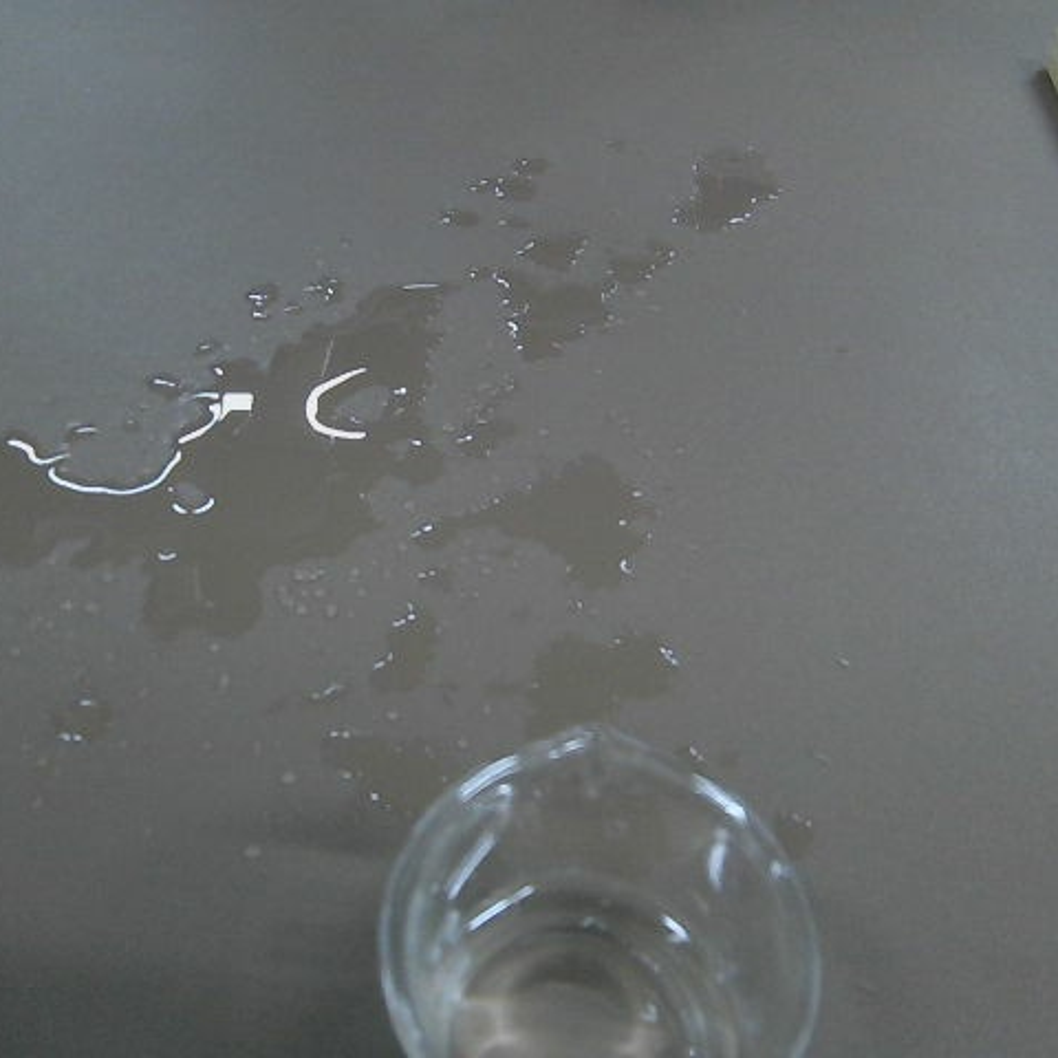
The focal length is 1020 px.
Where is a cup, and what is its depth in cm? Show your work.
Location: (589, 902)
Edge pixels: (386, 891), (803, 891)
Span in the image = 803 - 386 = 417 px
Physical span ≈ 7.5 cm
Distance = focal length * physical span / span in the image = 1020 * 7.5 / 417 = 18.3 cm
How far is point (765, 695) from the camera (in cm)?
21.4
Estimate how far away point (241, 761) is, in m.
0.200
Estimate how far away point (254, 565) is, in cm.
23.6
